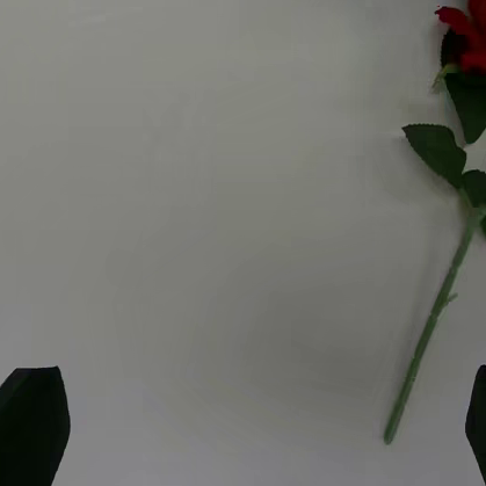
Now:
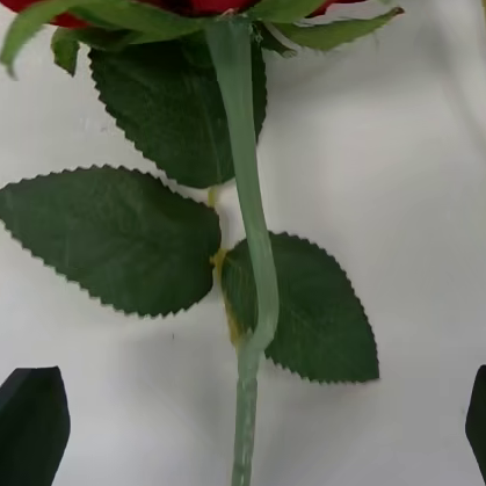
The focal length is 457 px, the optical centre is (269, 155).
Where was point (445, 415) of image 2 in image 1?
out of view
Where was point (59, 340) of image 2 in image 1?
[374, 204]
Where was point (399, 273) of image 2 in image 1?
out of view
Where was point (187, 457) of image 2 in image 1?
[413, 275]
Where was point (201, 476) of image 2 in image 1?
[416, 285]
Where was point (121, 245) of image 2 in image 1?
[447, 157]
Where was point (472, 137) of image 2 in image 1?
out of view
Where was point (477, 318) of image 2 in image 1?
out of view
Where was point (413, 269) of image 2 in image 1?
out of view
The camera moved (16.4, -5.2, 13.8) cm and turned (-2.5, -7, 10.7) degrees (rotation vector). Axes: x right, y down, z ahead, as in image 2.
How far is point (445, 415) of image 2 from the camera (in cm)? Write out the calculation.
Same point in image 1: out of view, so can't triangulate
Estimated depth ~ 14.1 cm
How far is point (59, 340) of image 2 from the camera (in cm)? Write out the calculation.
Same point in image 1: (374, 204)
Lens distortion: small
Without the rotation = (374, 204) rotated by (2.5, 7, -10.7) degrees = (440, 159)
Disparity in x = 440 - 59 = 381 px
Pixels from centre = 440 - 269 = 171 px
Depth = (focal length * move right - pixels from centre * move ahead) / disparity = (457 * 16.4 - 171 * 13.8) / 381 = (7494.8 - 2359.8) / 381 = 5135 / 381 = 13.5 cm
